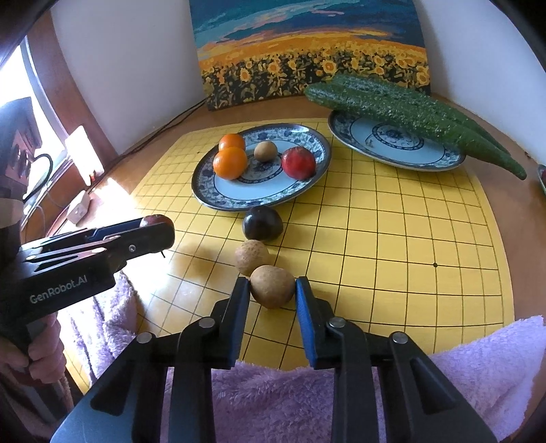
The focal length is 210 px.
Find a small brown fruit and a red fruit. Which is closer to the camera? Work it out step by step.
Small brown fruit: at (272, 283), depth ≈ 11.1 cm
Red fruit: at (298, 162), depth ≈ 16.7 cm
Compare the depths: 11.1 < 16.7
Closer to the camera: small brown fruit
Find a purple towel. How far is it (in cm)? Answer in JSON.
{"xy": [260, 405], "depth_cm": 7.5}
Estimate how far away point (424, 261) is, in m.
0.12
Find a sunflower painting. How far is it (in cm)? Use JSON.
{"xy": [258, 49], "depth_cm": 30.7}
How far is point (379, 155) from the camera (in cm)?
18.1
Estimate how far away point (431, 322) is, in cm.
9.5
